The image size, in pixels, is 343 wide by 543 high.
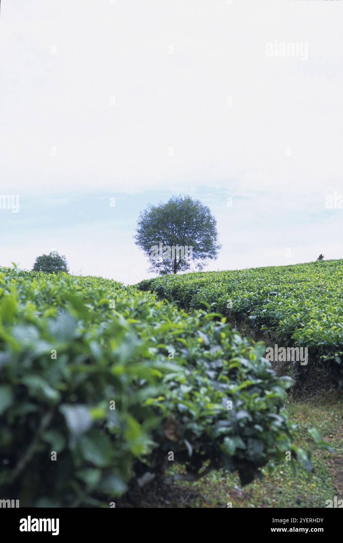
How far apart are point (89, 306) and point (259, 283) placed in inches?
315

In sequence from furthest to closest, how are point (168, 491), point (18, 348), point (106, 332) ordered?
1. point (168, 491)
2. point (106, 332)
3. point (18, 348)

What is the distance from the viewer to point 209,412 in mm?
2365

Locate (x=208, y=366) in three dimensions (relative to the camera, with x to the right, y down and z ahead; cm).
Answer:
(25, 66, 278)

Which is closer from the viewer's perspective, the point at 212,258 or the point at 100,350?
the point at 100,350

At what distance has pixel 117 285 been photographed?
8.10m

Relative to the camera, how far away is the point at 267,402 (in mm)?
2629

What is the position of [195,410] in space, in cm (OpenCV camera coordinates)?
(14, 81, 232)

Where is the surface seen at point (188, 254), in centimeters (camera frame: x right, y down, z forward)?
(136, -133, 3203)

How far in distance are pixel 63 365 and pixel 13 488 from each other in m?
0.74

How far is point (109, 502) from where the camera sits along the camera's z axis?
8.56ft

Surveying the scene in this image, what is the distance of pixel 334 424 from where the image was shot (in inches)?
215

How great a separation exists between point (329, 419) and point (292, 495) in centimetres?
184

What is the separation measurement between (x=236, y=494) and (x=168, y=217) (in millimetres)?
28645

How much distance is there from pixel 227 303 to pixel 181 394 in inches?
249

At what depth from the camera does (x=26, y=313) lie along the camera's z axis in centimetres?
208

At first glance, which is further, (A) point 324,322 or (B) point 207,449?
(A) point 324,322

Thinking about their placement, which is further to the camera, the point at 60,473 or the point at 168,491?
the point at 168,491

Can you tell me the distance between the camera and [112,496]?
262cm

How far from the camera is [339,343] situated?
5.79 metres

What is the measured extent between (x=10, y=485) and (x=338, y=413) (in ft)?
16.7

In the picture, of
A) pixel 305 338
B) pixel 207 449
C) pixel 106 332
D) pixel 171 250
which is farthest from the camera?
pixel 171 250

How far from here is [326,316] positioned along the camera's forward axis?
6715 millimetres
